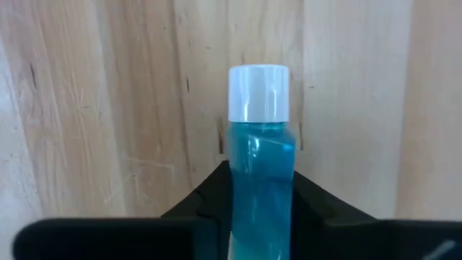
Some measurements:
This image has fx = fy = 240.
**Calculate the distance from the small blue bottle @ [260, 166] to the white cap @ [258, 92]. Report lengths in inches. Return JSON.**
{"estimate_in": 1.1}

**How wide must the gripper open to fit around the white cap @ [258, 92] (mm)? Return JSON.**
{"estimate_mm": 24}

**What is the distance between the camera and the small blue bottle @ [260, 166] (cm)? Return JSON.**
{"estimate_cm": 8.4}

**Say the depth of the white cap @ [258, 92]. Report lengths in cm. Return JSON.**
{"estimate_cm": 8.8}

